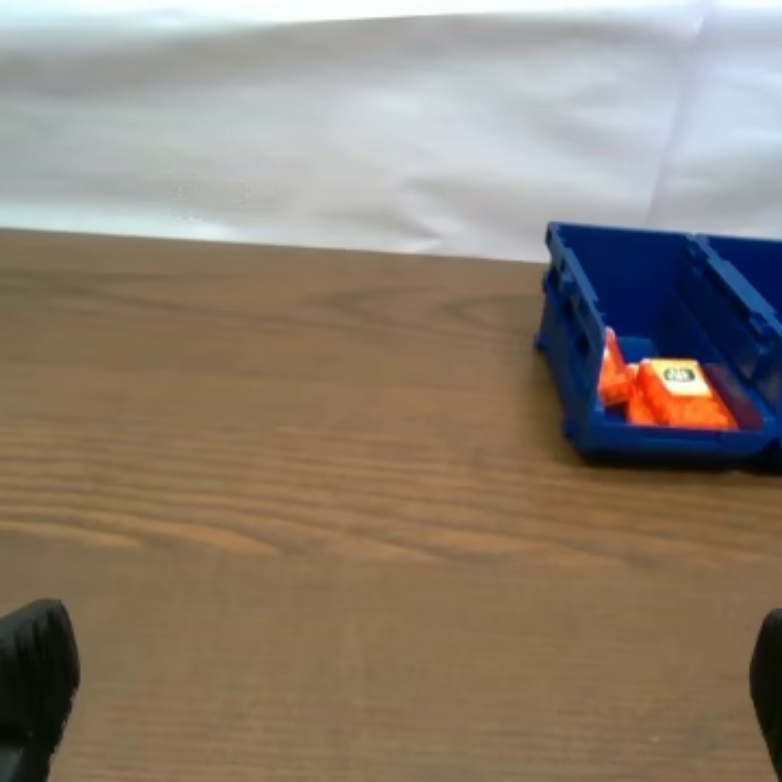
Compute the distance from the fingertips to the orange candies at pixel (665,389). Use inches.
13.1 in
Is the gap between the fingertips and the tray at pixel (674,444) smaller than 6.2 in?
no
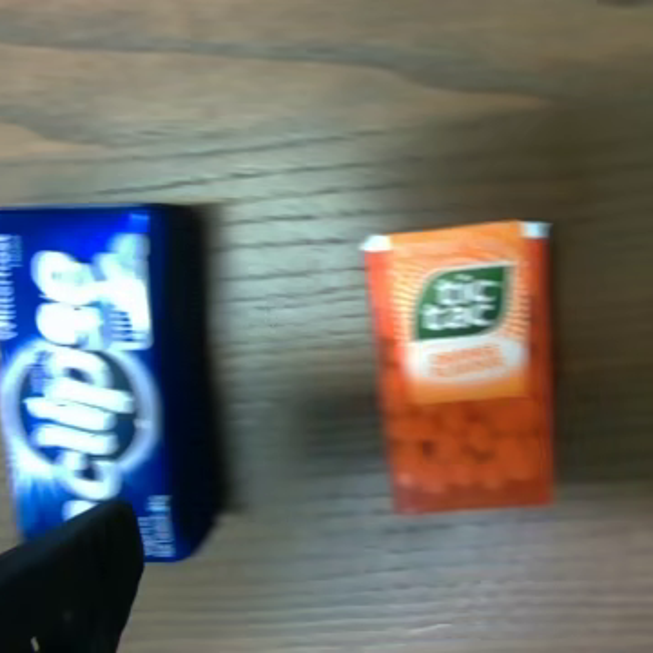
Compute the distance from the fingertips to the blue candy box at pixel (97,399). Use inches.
2.8 in
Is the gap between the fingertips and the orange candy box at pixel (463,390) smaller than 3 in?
yes
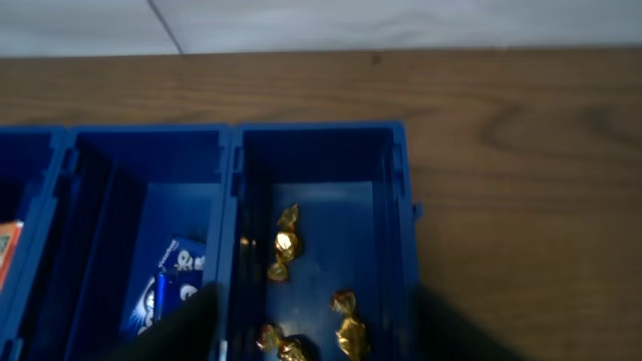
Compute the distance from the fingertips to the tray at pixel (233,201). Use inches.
3.6 in
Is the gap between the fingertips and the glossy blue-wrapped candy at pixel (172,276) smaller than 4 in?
no
